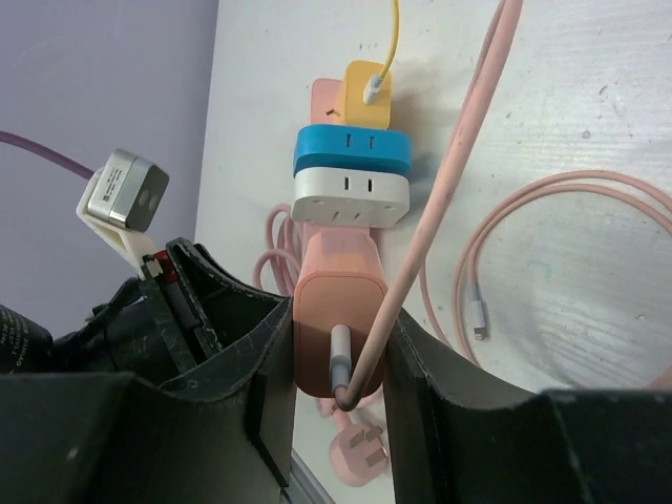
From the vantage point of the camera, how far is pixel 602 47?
0.175 meters

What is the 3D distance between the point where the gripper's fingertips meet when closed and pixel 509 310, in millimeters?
104

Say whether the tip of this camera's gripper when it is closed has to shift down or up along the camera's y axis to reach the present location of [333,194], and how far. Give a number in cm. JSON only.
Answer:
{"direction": "up", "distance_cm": 5.2}

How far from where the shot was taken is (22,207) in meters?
0.540

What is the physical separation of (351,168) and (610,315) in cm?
14.3

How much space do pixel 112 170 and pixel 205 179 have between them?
1.256ft

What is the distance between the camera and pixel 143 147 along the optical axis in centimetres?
60.1

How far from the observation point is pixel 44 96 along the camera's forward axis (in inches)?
20.56

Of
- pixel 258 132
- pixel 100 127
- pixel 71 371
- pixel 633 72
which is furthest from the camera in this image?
pixel 100 127

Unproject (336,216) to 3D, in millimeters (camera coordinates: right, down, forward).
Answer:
(-5, -25, 247)

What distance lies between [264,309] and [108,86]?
494 millimetres

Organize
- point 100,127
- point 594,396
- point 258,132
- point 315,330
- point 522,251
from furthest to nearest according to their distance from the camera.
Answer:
point 100,127 → point 258,132 → point 522,251 → point 315,330 → point 594,396

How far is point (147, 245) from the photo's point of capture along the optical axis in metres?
0.246

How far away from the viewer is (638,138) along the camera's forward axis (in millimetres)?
164

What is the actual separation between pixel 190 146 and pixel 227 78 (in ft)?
0.470

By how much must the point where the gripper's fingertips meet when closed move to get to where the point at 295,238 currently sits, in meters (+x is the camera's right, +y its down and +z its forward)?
(-0.044, -0.036, 0.232)

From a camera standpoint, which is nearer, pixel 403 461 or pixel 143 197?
pixel 403 461

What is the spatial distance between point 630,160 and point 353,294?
132 mm

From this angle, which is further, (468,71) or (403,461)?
(468,71)

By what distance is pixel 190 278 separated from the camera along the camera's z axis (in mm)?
236

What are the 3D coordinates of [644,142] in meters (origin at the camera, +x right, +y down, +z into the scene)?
(0.119, -0.046, 0.162)

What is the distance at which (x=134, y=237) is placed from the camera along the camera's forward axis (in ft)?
0.789

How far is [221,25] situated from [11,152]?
0.318m

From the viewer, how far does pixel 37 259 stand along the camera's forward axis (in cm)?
56.5

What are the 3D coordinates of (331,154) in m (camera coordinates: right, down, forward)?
(-0.007, -0.055, 0.220)

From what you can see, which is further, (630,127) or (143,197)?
(143,197)

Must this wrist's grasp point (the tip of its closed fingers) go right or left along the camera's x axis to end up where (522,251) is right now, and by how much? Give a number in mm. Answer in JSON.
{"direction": "right", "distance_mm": 89}
